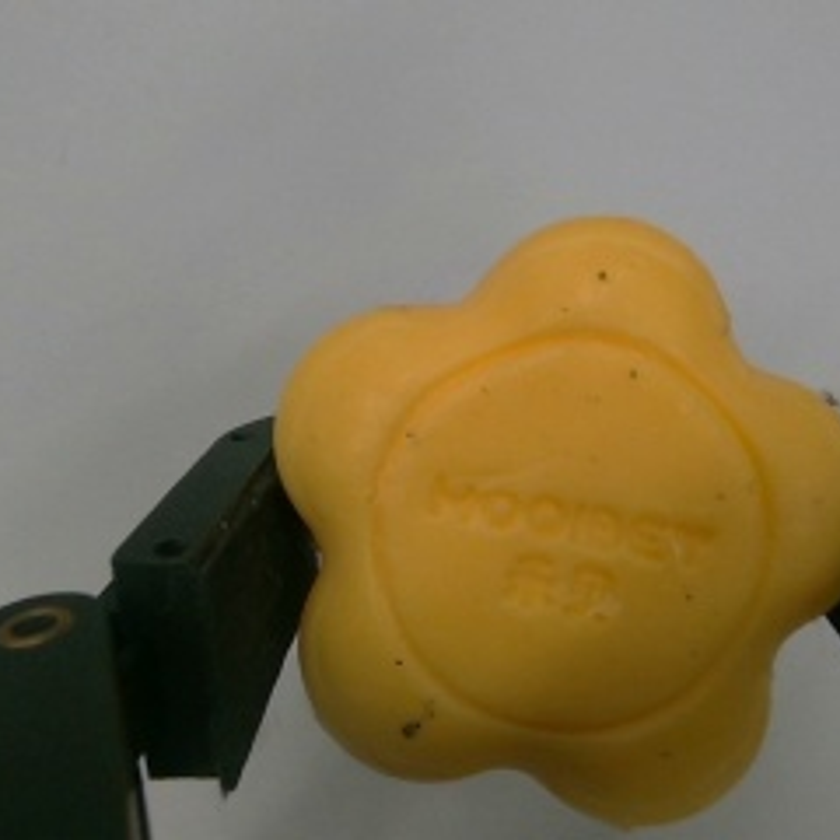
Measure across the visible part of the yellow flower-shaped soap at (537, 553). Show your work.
Real span ≈ 5.2 cm
Edge pixels: (338, 733), (746, 365)
Apparent span = √((746 - 338)² + (733 - 365)²) = 549 px
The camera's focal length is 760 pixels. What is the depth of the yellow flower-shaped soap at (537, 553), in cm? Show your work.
Depth = focal length · real span / apparent span = 760 · 5.2 / 549 = 7.2 cm
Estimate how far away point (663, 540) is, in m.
0.067
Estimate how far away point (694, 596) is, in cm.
6.7
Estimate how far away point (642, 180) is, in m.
0.172
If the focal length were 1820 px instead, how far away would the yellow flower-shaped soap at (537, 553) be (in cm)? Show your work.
Depth = focal length · real span / apparent span = 1820 · 5.2 / 549 = 17.2 cm
